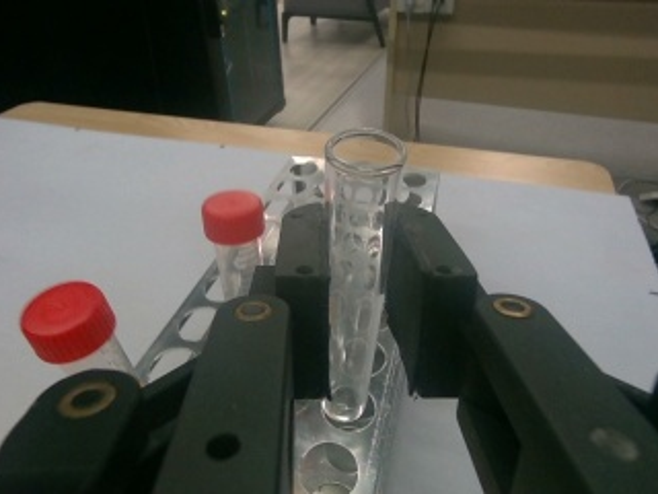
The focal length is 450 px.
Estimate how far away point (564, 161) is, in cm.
47.7
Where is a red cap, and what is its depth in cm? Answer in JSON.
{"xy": [68, 320], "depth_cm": 11.4}
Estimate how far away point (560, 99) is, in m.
1.341
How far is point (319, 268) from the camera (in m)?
0.079
